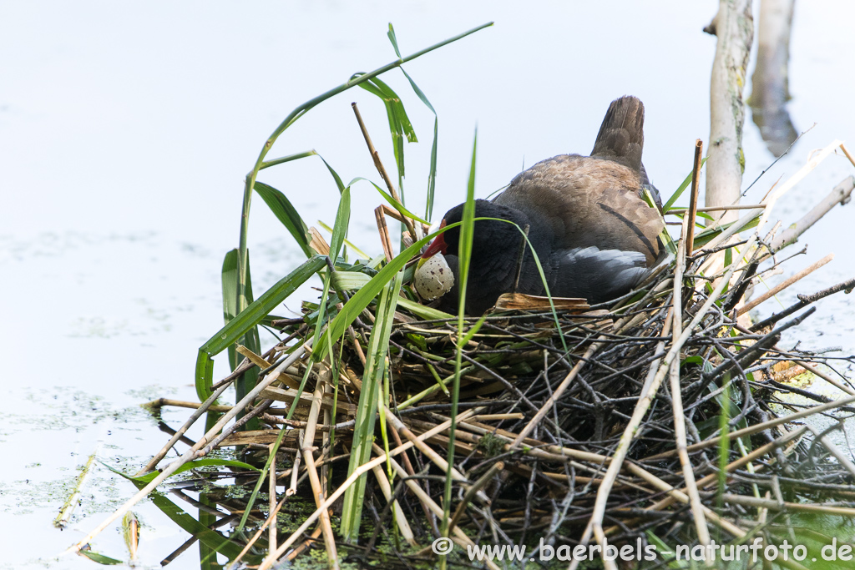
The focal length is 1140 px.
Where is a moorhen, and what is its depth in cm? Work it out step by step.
Location: (565, 223)
Opposite edges: (440, 301), (645, 174)
Size in pixels = sqrt((645 - 440)^2 + (301 - 174)^2) = 241 px
Physical size ≈ 23.4 cm
Distance from the camera = focal length * physical size / size in pixels = 1140 * 23.4 / 241 = 110.7 cm
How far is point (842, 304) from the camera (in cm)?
135.8
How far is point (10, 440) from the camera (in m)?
1.056
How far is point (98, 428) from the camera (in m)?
1.089
